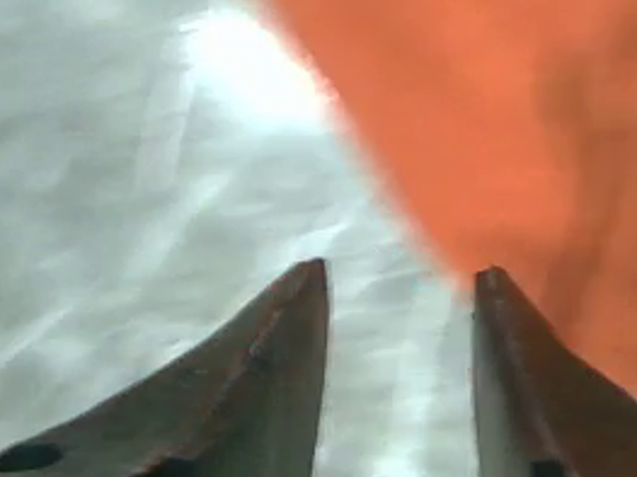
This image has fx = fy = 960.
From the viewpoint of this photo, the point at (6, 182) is 273 millimetres away.
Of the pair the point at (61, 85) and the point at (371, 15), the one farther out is the point at (61, 85).
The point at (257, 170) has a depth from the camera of 243 millimetres.
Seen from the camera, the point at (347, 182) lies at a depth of 234 millimetres.
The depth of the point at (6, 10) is 255 millimetres.
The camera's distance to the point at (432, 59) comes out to 211 millimetres.
